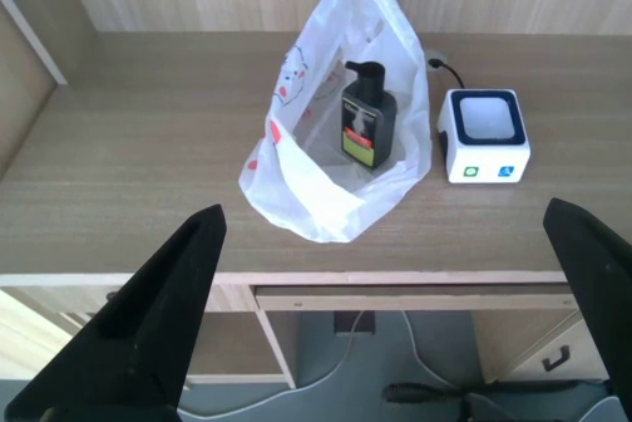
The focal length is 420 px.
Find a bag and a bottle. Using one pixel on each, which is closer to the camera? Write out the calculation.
Bag: at (321, 196), depth ≈ 40.4 cm
Bottle: at (368, 102), depth ≈ 44.5 cm
Compare the depths: 40.4 < 44.5
Answer: bag
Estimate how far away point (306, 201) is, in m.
0.420
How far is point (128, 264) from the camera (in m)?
0.440
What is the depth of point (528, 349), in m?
0.769
